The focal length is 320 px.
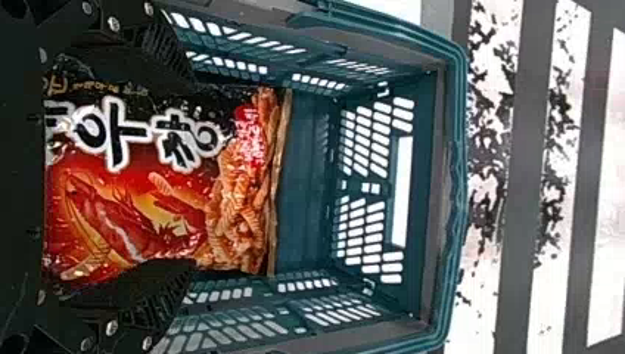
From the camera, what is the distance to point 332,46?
8.04 inches

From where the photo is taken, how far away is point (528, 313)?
6.211ft

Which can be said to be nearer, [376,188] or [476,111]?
[376,188]

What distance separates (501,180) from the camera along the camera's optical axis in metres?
1.714

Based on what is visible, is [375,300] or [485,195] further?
[485,195]

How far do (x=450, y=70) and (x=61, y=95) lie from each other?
253 mm

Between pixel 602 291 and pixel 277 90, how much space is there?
121.31 inches

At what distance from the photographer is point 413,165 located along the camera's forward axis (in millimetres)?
241

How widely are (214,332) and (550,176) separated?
230.3 cm

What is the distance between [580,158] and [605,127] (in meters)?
0.388

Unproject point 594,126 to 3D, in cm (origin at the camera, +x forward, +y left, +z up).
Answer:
(215.5, -192.0, 33.6)

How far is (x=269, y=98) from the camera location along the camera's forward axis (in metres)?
0.276

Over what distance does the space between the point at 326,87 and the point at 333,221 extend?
138 millimetres

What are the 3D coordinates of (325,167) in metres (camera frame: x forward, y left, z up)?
(0.348, -0.013, 0.009)

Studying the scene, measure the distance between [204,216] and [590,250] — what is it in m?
2.855

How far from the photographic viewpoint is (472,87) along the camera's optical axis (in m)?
1.573

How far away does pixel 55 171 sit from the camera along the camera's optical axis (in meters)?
0.198

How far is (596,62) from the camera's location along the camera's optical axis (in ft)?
6.968

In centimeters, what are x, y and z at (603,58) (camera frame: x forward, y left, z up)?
(217.0, -198.9, 80.3)

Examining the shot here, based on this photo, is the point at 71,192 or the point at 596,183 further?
the point at 596,183

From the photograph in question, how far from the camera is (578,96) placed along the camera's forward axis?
204.5cm

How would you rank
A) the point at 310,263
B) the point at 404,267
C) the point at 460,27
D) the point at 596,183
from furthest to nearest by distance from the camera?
the point at 596,183, the point at 460,27, the point at 310,263, the point at 404,267

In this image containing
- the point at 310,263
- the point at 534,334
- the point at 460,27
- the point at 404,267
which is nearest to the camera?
the point at 404,267
